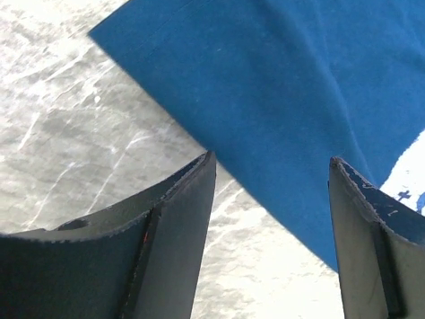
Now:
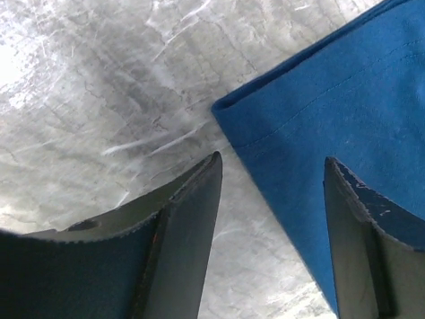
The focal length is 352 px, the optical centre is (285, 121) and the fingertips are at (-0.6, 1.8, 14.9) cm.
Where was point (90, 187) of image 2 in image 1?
[3, 111]
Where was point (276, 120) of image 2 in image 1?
[144, 33]
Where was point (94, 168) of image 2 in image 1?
[2, 95]
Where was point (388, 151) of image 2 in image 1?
[259, 53]
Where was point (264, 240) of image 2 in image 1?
[174, 145]
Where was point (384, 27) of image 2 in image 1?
out of view
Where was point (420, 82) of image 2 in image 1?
out of view
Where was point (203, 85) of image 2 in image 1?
[78, 17]
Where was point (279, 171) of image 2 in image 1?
[160, 75]
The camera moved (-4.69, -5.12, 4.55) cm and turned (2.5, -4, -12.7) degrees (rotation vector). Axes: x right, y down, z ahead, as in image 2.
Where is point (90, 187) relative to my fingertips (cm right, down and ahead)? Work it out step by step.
In image 1: (3, 111)
Lens distortion: small
Without the rotation = (3, 111) rotated by (-2.5, 4, 12.7) degrees = (49, 71)
Parallax in y = 71 − 187 = -116 px
Pixels from centre = 71 − 121 = -50 px
Depth = (focal length × move down − pixels from centre × move ahead) ÷ parallax = (352 × (-5.12) − (-50) × 4.55) ÷ (-116) = (-1802.24 − (-227.5)) ÷ (-116) = -1574.74 ÷ (-116) = 13.6 cm
Right of the camera = (x − centre x) × depth ÷ focal length = (90 − 285) × 13.6 ÷ 352 = -7.5 cm
Down from the camera = (y − centre y) × depth ÷ focal length = (187 − 121) × 13.6 ÷ 352 = 2.6 cm
Offset = (right, down, depth) − fingertips = (-7.5, 2.6, 13.6) − (-0.6, 1.8, 14.9) = (-6.9, 0.8, -1.3) cm
Would the fingertips close on that exact spot? no
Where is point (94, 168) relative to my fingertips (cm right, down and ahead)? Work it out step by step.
In image 1: (2, 95)
Lens distortion: small
Without the rotation = (2, 95) rotated by (-2.5, 4, 12.7) degrees = (52, 56)
Parallax in y = 56 − 168 = -112 px
Pixels from centre = 56 − 121 = -65 px
Depth = (focal length × move down − pixels from centre × move ahead) ÷ parallax = (352 × (-5.12) − (-65) × 4.55) ÷ (-112) = (-1802.24 − (-295.75)) ÷ (-112) = -1506.49 ÷ (-112) = 13.5 cm
Right of the camera = (x − centre x) × depth ÷ focal length = (94 − 285) × 13.5 ÷ 352 = -7.3 cm
Down from the camera = (y − centre y) × depth ÷ focal length = (168 − 121) × 13.5 ÷ 352 = 1.8 cm
Offset = (right, down, depth) − fingertips = (-7.3, 1.8, 13.5) − (-0.6, 1.8, 14.9) = (-6.7, 0.0, -1.4) cm
Would the fingertips close on that exact spot? no
